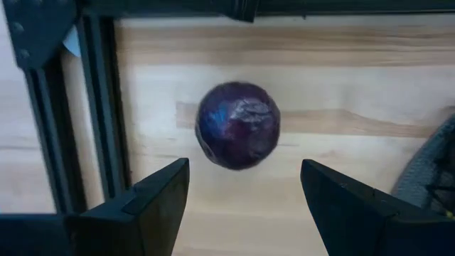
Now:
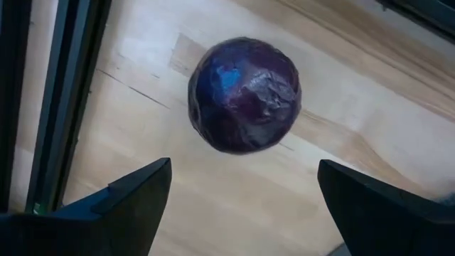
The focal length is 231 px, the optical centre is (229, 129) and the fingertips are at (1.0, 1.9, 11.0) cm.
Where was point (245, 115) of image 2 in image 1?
[240, 136]
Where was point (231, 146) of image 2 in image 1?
[243, 162]
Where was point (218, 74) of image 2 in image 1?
[210, 117]
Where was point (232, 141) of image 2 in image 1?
[242, 158]
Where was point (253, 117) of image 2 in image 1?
[246, 136]
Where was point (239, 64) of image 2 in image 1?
[220, 105]
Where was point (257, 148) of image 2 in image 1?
[261, 155]
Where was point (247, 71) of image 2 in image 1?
[227, 107]
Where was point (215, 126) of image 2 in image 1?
[225, 153]
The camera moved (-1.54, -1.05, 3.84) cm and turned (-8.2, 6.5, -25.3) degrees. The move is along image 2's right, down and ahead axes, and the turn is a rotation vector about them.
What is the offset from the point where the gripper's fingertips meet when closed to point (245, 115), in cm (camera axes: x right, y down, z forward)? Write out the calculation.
Match in image 1: (240, 136)
Lens distortion: small
With the camera's turn undone = (240, 136) rotated by (8.2, -6.5, 25.3) degrees = (218, 102)
Parallax in x = 218 - 245 = -27 px
Pixels from centre = 218 - 229 = -11 px
Depth = (focal length · move right - pixels from centre · move ahead) / parallax = (231 · (-1.54) - (-11) · 3.84) / (-27) = (-355.74 - (-42.24)) / (-27) = -313.5 / (-27) = 11.6 cm
Right of the camera = (x - centre x) · depth / focal length = (245 - 229) · 11.6 / 231 = 0.8 cm
Down from the camera = (y - centre y) · depth / focal length = (115 - 129) · 11.6 / 231 = -0.7 cm
Offset = (right, down, depth) - fingertips = (0.8, -0.7, 11.6) - (1.0, 1.9, 11.0) = (-0.2, -2.6, 0.6) cm
Would the fingertips close on that exact spot? no
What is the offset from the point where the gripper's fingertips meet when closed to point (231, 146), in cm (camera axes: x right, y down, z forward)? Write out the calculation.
Match in image 1: (243, 162)
Lens distortion: small
With the camera's turn undone = (243, 162) rotated by (8.2, -6.5, 25.3) degrees = (209, 127)
Parallax in x = 209 - 231 = -22 px
Pixels from centre = 209 - 229 = -20 px
Depth = (focal length · move right - pixels from centre · move ahead) / parallax = (231 · (-1.54) - (-20) · 3.84) / (-22) = (-355.74 - (-76.8)) / (-22) = -278.94 / (-22) = 12.7 cm
Right of the camera = (x - centre x) · depth / focal length = (231 - 229) · 12.7 / 231 = 0.1 cm
Down from the camera = (y - centre y) · depth / focal length = (146 - 129) · 12.7 / 231 = 0.9 cm
Offset = (right, down, depth) - fingertips = (0.1, 0.9, 12.7) - (1.0, 1.9, 11.0) = (-0.9, -1.0, 1.7) cm
Would the fingertips close on that exact spot? no
